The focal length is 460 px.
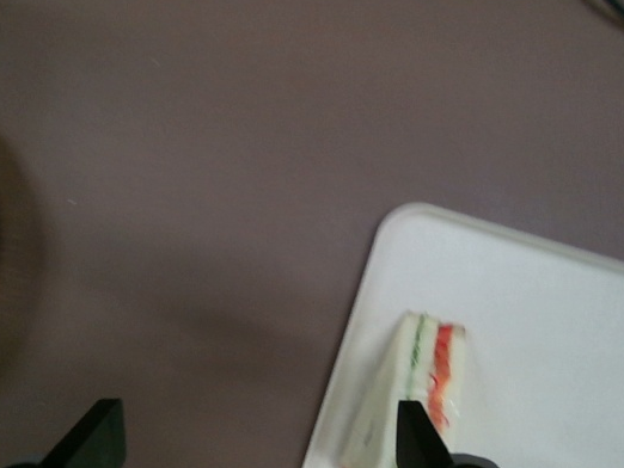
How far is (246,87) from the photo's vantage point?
15.52 inches

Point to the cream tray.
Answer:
(558, 348)

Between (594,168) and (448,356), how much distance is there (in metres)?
0.187

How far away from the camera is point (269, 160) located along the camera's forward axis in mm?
389

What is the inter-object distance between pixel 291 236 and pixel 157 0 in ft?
0.771

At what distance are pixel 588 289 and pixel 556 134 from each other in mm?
124

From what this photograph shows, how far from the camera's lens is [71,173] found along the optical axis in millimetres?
401

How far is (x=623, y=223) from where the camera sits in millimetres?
366

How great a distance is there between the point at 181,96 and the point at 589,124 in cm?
33.2

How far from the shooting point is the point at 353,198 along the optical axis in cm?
38.3

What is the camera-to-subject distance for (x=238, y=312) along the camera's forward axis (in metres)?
0.385

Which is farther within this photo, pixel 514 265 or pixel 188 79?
pixel 188 79

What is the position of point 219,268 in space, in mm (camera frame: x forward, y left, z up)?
(388, 78, -29)

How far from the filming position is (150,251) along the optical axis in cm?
39.3

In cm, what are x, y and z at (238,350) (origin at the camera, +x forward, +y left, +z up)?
(38.3, 6.2, -9.8)

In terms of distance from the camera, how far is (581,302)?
36.4cm

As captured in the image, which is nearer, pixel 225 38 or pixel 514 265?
pixel 514 265

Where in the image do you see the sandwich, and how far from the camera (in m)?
[421,388], 0.323 m
